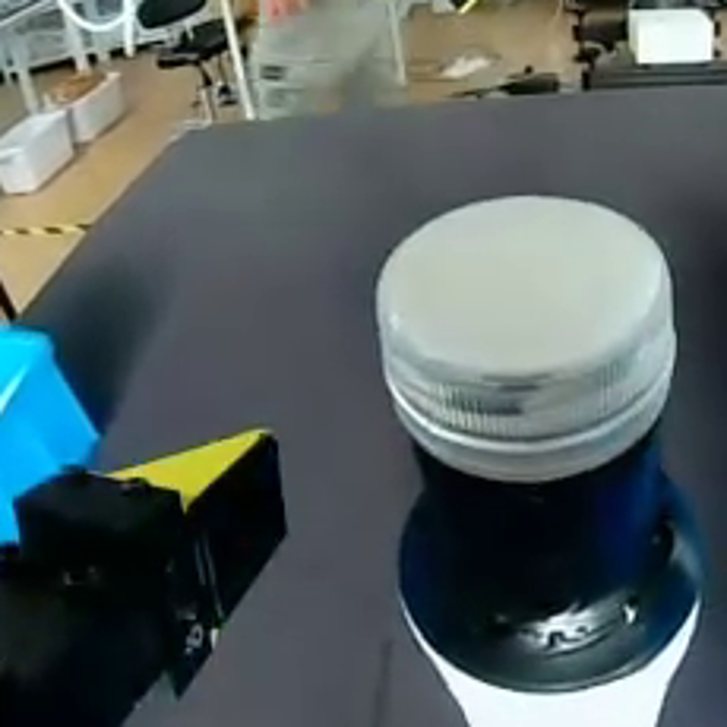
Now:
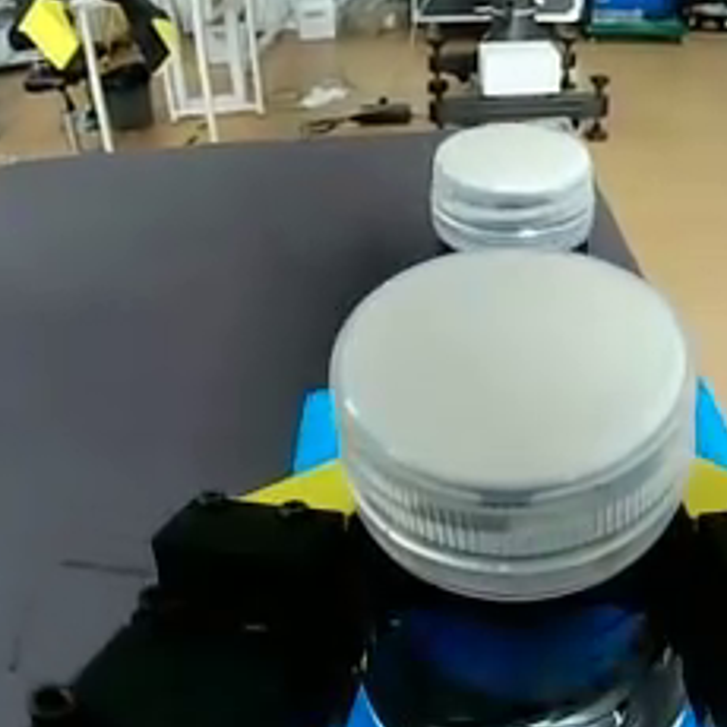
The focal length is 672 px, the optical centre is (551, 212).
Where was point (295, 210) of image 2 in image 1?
[579, 167]
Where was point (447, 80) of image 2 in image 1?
[595, 49]
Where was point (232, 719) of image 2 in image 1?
on the gripper
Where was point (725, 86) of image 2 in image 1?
out of view
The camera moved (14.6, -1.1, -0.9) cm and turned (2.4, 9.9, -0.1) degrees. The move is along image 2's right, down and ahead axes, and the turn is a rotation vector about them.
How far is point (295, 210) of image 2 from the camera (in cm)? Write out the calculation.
Match in image 1: (579, 167)
Lens distortion: too large to triangulate
Depth by eye: about 53.6 cm
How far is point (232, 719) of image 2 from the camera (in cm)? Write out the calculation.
Match in image 1: it moves with the camera, so can't triangulate
Depth by eye: about 4.6 cm
